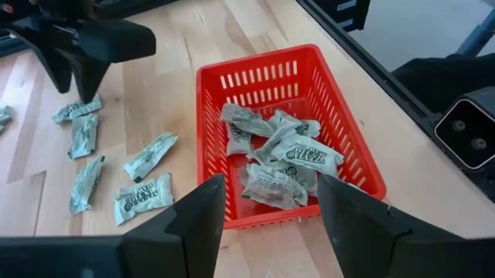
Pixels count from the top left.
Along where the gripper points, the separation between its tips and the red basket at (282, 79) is 15 centimeters.
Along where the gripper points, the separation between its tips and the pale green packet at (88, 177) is 11 centimeters.
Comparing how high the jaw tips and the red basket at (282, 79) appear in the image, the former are lower.
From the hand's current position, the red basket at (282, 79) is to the right.
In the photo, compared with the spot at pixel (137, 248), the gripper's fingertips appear higher.
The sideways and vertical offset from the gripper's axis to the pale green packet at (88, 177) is 16 centimeters left and 6 centimeters down.
